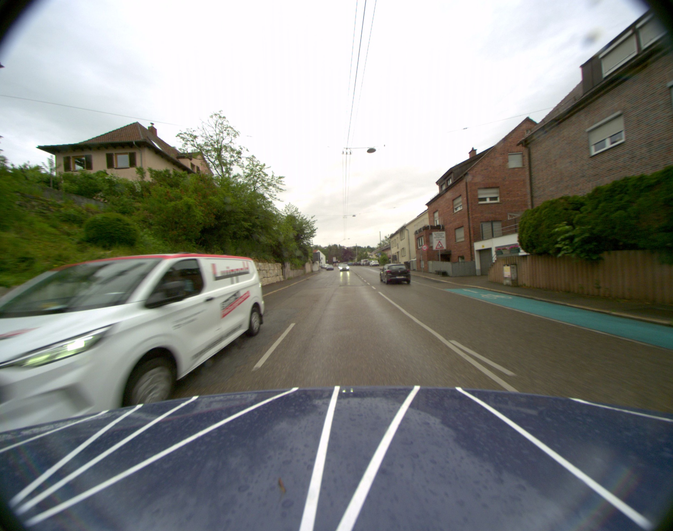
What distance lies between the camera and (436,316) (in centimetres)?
759

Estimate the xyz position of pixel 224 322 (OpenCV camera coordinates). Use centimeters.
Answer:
(-205, 99, 430)

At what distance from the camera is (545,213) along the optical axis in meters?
9.76

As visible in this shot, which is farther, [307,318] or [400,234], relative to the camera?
[400,234]

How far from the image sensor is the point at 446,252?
25.2 meters

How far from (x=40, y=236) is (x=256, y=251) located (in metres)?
14.4

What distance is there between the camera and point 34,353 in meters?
2.04

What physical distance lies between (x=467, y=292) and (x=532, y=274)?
2.90 metres

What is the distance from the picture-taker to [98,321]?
8.07 ft

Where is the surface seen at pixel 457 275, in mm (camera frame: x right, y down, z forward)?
(10027, 639, 19763)

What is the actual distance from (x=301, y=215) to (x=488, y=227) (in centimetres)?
3029

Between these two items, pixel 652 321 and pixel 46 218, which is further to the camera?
pixel 46 218

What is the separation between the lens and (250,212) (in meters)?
20.1

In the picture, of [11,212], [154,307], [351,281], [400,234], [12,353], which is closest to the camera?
[12,353]

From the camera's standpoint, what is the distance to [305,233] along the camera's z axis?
39.4 m

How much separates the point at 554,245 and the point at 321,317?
954 centimetres

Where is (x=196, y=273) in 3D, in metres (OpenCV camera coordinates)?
(-2.30, 0.08, 3.84)

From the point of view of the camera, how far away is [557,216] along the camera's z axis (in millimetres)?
9299

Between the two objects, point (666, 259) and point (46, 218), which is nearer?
point (666, 259)

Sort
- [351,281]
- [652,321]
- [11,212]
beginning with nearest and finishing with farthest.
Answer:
[11,212] < [652,321] < [351,281]

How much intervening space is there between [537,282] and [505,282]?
5.49 ft

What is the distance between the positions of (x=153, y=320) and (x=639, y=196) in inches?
460

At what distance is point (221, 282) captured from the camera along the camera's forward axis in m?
4.46
